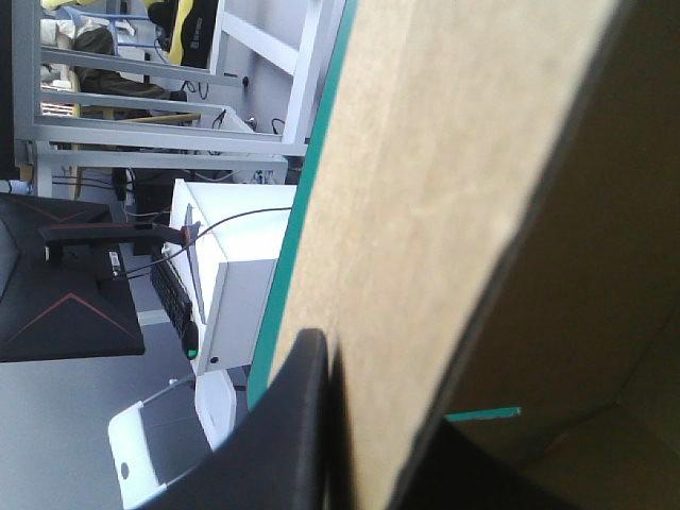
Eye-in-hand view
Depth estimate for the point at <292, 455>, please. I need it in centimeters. Around 7.0 cm
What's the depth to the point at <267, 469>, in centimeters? Around 6.7 cm
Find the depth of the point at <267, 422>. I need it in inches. Around 3.1 in
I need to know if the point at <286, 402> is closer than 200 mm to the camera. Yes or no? Yes
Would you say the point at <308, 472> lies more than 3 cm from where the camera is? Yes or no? Yes
